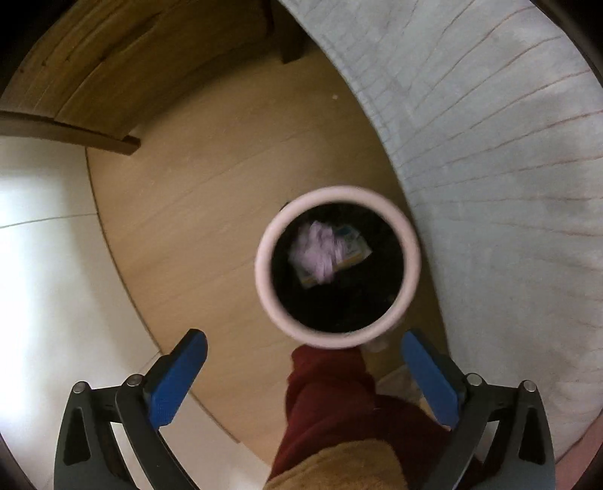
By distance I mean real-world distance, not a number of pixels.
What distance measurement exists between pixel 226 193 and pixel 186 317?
0.31 m

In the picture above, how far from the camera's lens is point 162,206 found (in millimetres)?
449

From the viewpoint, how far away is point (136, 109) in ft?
0.95

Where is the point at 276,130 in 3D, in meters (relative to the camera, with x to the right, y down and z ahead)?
(-0.052, -0.262, 0.412)

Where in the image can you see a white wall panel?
(41,241)

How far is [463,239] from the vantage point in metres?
0.18

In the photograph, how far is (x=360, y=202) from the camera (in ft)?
0.71

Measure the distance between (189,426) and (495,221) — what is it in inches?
29.95

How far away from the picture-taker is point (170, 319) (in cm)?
51.1

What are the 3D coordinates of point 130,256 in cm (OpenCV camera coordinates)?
(-43.9, -1.2, 47.6)

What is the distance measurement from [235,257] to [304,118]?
321mm

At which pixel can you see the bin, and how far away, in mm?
[263, 271], 238 mm

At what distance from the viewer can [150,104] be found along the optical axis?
1.010 feet

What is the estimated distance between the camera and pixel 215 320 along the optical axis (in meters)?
0.51

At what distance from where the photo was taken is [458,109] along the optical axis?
10.2 cm

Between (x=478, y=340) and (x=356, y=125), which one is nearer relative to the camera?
(x=478, y=340)

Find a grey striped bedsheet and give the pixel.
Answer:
(501, 181)

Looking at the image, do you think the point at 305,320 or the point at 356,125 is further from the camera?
the point at 356,125

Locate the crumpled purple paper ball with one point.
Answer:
(319, 253)

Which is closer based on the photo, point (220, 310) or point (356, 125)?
point (356, 125)

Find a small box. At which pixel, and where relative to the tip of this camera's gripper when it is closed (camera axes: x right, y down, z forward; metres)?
(354, 248), offset (0.079, -0.054, 0.217)

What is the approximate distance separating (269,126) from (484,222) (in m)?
0.42

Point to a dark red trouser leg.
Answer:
(328, 399)
